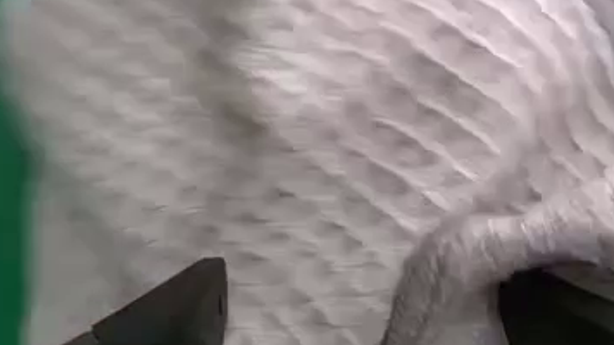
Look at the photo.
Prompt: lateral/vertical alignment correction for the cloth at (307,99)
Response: Left by 0.5 in and up by 1.2 in.

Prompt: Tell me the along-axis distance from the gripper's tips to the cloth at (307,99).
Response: 1.0 in.

